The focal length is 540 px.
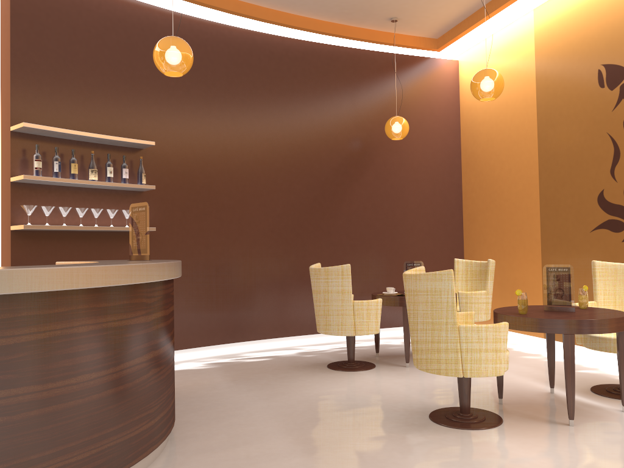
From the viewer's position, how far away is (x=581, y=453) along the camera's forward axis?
9.78ft

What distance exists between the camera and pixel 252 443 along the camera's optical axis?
10.6ft

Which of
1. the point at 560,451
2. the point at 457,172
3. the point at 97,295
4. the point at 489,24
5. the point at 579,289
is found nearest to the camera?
the point at 97,295

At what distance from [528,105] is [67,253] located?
5259 millimetres

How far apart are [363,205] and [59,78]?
12.5 feet

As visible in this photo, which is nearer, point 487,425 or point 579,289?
point 487,425

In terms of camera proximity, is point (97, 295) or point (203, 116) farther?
point (203, 116)

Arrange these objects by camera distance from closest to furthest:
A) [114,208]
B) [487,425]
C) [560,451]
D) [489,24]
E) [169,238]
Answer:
1. [560,451]
2. [487,425]
3. [114,208]
4. [169,238]
5. [489,24]

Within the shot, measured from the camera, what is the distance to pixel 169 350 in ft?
10.5

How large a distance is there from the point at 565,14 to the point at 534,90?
84 cm

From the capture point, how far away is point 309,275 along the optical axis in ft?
22.1

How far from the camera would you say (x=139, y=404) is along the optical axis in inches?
109

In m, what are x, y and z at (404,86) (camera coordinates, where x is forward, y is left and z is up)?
(7.37, -1.27, 2.02)

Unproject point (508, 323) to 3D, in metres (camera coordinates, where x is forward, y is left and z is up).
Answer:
(3.36, -1.22, -0.56)

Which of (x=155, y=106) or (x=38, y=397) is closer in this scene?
(x=38, y=397)

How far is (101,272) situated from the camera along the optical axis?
8.13ft

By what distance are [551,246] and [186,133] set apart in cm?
423

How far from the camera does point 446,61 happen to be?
24.9ft

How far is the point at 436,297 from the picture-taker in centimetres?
336

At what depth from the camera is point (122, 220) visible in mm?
5464

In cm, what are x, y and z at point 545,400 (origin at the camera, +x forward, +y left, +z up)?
(403, -174, -124)

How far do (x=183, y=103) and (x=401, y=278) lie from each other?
3.56 metres

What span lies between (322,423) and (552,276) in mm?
1944
